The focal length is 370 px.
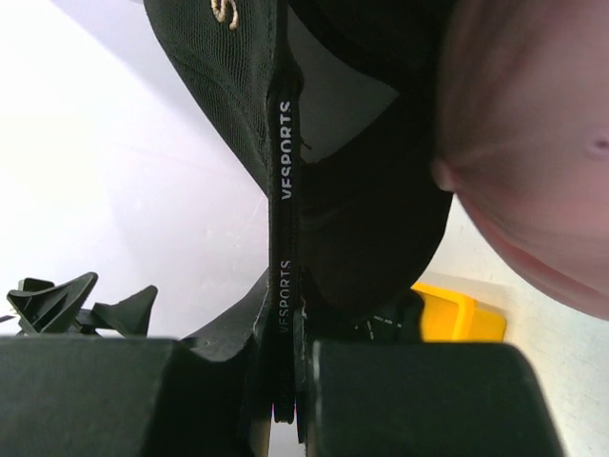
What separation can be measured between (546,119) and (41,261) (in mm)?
945

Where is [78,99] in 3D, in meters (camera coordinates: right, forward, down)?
(-0.481, 0.783, -0.286)

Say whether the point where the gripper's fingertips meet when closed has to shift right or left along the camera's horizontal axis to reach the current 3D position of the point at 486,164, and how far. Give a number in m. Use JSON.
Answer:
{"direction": "right", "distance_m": 0.066}

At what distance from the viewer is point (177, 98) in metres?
0.794

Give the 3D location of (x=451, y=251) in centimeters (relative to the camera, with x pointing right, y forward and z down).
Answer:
(23.2, 58.9, 2.8)

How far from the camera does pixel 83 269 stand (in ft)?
2.640

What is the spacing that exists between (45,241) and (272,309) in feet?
2.906

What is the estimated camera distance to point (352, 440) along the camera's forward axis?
0.029 meters

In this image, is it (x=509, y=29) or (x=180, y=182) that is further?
(x=180, y=182)

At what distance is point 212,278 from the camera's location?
0.817 m

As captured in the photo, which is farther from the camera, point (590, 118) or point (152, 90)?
point (152, 90)

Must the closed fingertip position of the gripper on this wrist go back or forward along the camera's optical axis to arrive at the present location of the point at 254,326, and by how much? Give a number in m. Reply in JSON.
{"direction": "back", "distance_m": 0.062}

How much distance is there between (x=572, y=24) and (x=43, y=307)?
499 mm

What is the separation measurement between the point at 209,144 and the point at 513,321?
655mm

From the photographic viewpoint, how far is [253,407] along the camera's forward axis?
61mm

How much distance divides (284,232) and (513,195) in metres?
0.075

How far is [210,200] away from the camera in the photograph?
80.9cm

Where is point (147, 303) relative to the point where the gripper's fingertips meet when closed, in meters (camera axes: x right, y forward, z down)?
(-0.198, 0.334, 0.073)

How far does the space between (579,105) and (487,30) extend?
37mm

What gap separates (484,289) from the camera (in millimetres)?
474

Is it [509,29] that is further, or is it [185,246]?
[185,246]

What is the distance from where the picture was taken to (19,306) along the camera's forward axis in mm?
414

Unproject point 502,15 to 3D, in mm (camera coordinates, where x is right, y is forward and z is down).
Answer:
(55, 102, -60)

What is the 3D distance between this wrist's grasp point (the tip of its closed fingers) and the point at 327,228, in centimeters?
3.4

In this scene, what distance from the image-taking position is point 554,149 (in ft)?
0.318
